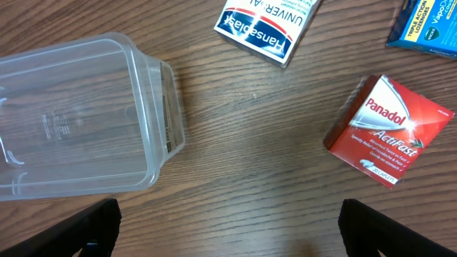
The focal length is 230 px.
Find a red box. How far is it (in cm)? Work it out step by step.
Pixel: (393, 121)
Edge pixels: (359, 169), (414, 92)
Span in pixels = √((414 - 359)² + (169 - 92)²) = 95 px
Actual span ≈ 8.5 cm
Depth = focal length · actual span / span in pixels = 230 · 8.5 / 95 = 20.6 cm
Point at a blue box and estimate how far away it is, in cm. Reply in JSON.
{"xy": [424, 31], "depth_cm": 19.9}
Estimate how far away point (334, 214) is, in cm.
26.9
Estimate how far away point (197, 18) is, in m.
0.266
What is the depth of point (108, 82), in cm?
30.1
